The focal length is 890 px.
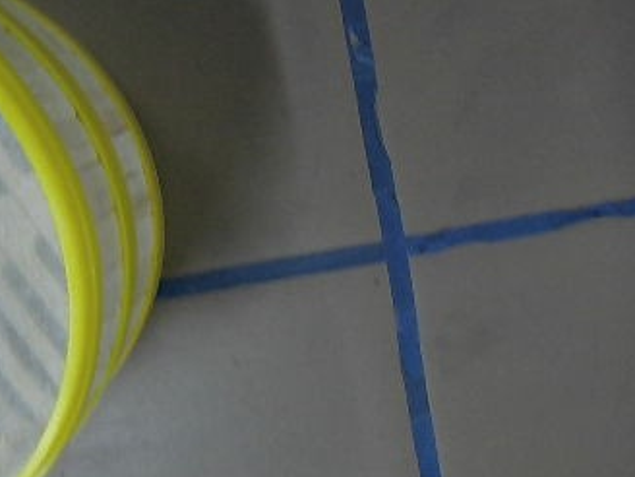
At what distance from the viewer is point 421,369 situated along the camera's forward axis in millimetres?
415

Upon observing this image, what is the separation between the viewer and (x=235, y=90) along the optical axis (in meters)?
0.393

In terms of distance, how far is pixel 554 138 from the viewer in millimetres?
392

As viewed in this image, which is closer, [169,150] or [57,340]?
[57,340]

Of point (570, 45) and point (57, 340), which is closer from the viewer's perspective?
point (57, 340)

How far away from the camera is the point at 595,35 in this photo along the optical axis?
383mm

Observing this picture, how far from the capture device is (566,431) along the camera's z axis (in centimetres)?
41.8

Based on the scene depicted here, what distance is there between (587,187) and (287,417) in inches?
6.89

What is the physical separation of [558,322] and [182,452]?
0.188 metres

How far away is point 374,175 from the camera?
0.398m

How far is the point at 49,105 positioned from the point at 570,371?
25.7cm

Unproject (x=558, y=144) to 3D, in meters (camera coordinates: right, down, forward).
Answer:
(0.107, -0.042, 0.393)

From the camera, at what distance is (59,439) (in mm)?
294

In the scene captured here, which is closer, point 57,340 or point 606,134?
point 57,340

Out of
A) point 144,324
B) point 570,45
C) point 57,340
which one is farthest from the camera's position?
point 144,324

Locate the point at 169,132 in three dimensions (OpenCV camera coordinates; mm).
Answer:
(-63, -45, 398)

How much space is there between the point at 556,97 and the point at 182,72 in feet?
0.529

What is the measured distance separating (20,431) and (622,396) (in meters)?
0.266

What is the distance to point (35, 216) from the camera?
1.036 ft

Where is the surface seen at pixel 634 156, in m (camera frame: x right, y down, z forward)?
(0.141, -0.037, 0.392)

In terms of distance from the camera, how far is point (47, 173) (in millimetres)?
274

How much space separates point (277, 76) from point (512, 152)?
4.21 inches

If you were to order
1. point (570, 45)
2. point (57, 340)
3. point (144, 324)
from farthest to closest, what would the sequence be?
point (144, 324), point (570, 45), point (57, 340)
